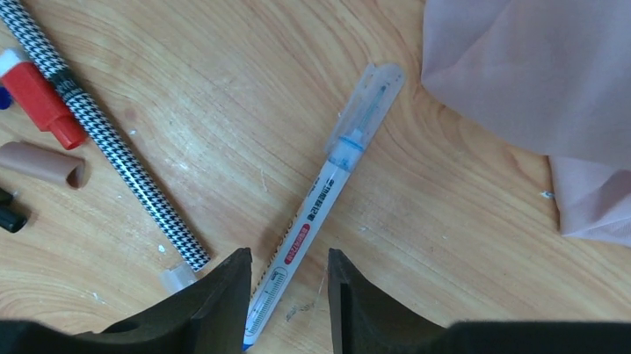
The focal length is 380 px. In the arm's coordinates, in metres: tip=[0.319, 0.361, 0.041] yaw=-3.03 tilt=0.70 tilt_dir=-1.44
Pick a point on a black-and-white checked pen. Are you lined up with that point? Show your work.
Black-and-white checked pen: pixel (47, 56)
Where the gripper would land, going straight down: (289, 254)
Offset right in the picture ≈ -0.092 m
Offset up in the picture ≈ 0.078 m
Picture right, in the arm's axes = (cos(yaw), sin(yaw)) = (cos(-3.03), sin(-3.03)) = (-0.994, -0.111)
Picture up, in the arm's axes = (-sin(yaw), cos(yaw)) = (0.111, -0.994)
Move = offset right × picture right + offset up × picture up = -0.092 × (-0.994, -0.111) + 0.078 × (0.111, -0.994) = (0.100, -0.067) m
Goal = tip + move = (0.319, 0.361) + (0.100, -0.067) = (0.419, 0.294) m
Distance to move = √(0.100² + (-0.067)²) = 0.120 m
Lined up (within 0.02 m)? 0.120 ≥ 0.02, so no
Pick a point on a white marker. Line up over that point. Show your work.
White marker: pixel (380, 83)
Where the gripper would land, going straight down: (289, 254)
Offset right in the picture ≈ 0.035 m
Offset up in the picture ≈ 0.068 m
Picture right, in the arm's axes = (cos(yaw), sin(yaw)) = (cos(-3.03), sin(-3.03)) = (-0.994, -0.111)
Picture up, in the arm's axes = (-sin(yaw), cos(yaw)) = (0.111, -0.994)
Move = offset right × picture right + offset up × picture up = 0.035 × (-0.994, -0.111) + 0.068 × (0.111, -0.994) = (-0.027, -0.071) m
Goal = tip + move = (0.319, 0.361) + (-0.027, -0.071) = (0.292, 0.290) m
Distance to move = √((-0.027)² + (-0.071)²) = 0.076 m
Lined up before moving (within 0.02 m)? 0.076 ≥ 0.02, so no
